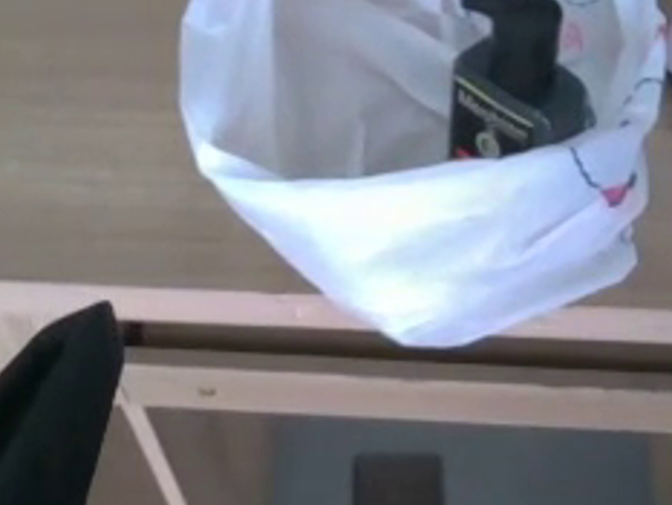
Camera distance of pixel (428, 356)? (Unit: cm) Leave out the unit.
59.0
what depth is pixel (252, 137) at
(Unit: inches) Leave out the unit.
19.5
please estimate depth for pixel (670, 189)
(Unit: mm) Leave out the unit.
545
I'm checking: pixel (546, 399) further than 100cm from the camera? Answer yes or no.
No
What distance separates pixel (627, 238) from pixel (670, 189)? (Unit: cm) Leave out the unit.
7.1
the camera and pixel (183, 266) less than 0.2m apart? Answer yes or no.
No
